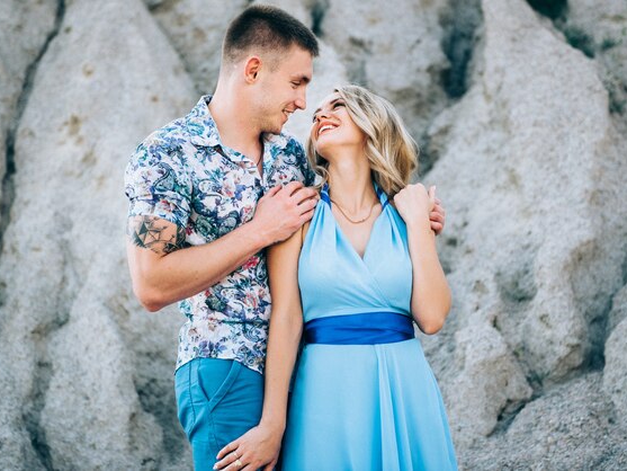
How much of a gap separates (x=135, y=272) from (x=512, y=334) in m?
2.41

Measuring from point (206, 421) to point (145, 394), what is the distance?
6.02ft

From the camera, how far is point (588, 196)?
14.4 feet

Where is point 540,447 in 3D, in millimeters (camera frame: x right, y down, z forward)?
(1221, 1139, 3722)

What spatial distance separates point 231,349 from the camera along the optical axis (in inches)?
111

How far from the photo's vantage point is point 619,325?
12.7ft

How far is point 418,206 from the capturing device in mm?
3217

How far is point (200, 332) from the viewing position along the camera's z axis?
9.43 feet

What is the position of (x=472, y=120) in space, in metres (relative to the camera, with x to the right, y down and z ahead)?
(1.21, -0.88, 5.27)

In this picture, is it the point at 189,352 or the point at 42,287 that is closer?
the point at 189,352

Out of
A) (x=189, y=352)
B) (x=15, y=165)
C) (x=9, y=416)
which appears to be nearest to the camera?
(x=189, y=352)

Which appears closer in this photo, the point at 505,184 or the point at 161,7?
the point at 505,184

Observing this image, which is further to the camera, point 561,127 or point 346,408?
point 561,127

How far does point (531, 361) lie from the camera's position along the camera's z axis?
4107 millimetres

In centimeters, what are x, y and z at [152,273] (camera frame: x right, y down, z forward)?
(-64, 15, 276)

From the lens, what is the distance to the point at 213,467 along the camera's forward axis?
2.73 m

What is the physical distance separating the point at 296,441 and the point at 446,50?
414 centimetres

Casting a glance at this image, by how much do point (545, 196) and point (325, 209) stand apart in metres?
1.95

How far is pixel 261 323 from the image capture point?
9.69ft

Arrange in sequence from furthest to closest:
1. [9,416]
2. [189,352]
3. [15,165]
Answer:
[15,165], [9,416], [189,352]

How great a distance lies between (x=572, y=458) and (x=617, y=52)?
125 inches

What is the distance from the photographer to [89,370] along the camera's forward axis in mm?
4396

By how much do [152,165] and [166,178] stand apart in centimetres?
8
